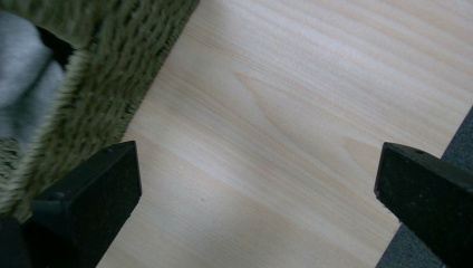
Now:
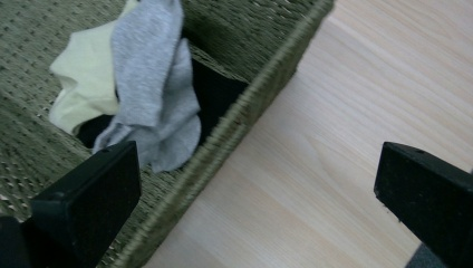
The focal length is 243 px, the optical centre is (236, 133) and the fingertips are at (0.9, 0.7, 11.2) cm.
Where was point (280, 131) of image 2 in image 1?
[198, 73]
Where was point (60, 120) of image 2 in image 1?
out of view
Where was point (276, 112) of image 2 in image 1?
[188, 46]
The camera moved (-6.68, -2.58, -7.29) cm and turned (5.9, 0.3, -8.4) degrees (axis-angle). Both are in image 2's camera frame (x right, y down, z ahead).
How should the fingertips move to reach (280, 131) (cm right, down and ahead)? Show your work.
Same point in image 1: (198, 73)
Lens distortion: small
With the camera's turn undone = (198, 73) rotated by (-5.9, -0.3, 8.4) degrees = (205, 94)
Parallax in x = 205 − 280 = -75 px
Pixels from centre = 205 − 236 = -31 px
Depth = (focal length × move right − pixels from centre × move ahead) / parallax = (243 × (-6.68) − (-31) × (-7.29)) / (-75) = (-1623.24 − 225.99) / (-75) = -1849.23 / (-75) = 24.7 cm
Right of the camera = (x − centre x) × depth / focal length = (280 − 236) × 24.7 / 243 = 4.5 cm
Down from the camera = (y − centre y) × depth / focal length = (131 − 133) × 24.7 / 243 = -0.2 cm
Offset = (right, down, depth) − fingertips = (4.5, -0.2, 24.7) − (0.9, 0.7, 11.2) = (3.6, -0.9, 13.5) cm
Between the fingers? no
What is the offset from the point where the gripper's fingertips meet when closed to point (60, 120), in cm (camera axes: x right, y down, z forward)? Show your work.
Same point in image 1: out of view, so can't triangulate
Depth by eye ≈ 22.4 cm
Right of the camera = (x − centre x) × depth / focal length = (60 − 236) × 22.4 / 243 = -16.2 cm
Down from the camera = (y − centre y) × depth / focal length = (120 − 133) × 22.4 / 243 = -1.2 cm
Offset = (right, down, depth) − fingertips = (-16.2, -1.2, 22.4) − (0.9, 0.7, 11.2) = (-17.1, -1.9, 11.2) cm
Between the fingers? no
